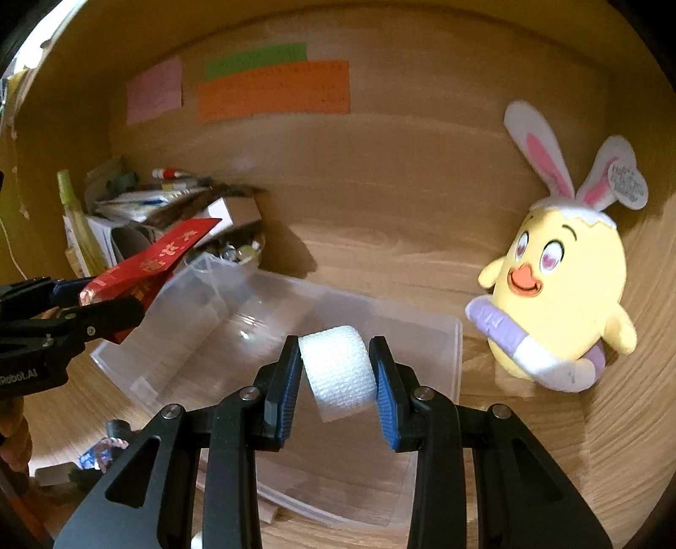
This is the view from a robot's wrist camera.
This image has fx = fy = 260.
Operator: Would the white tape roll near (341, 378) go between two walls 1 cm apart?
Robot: No.
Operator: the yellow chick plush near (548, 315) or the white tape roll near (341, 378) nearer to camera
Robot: The white tape roll, it seems.
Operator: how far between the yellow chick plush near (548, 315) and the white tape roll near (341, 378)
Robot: ~177 mm
